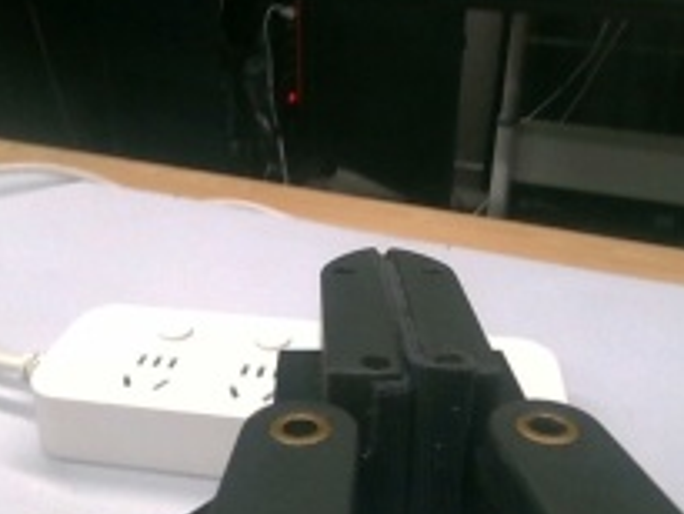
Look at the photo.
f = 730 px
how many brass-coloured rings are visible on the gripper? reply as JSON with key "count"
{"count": 2}

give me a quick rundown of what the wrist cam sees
A black gripper with its jaws together is in the foreground, partly blocking a white power strip on a pale tabletop. The table has a wood-coloured edge, and behind it is a dark area with some cables and a small red light.

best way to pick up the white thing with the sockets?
Grip the sides of its body, not the cord.

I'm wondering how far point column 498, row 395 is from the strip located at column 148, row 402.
20.6 cm.

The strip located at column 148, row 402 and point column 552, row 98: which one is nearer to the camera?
The strip located at column 148, row 402.

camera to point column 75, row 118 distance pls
161.7 cm.

